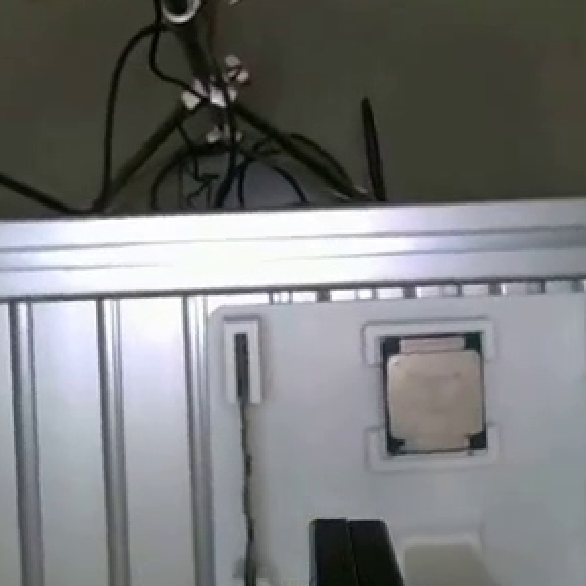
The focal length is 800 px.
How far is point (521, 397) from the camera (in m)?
0.36
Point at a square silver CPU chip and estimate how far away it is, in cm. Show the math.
Pixel: (434, 373)
Edge pixels: (431, 336), (437, 450)
Span in the image = sqrt((437 - 431)^2 + (450 - 336)^2) = 114 px
Physical span: about 4.9 cm
Depth = focal length * physical span / span in the image = 800 * 4.9 / 114 = 34.4 cm
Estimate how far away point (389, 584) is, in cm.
12.2
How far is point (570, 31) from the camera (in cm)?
124.5
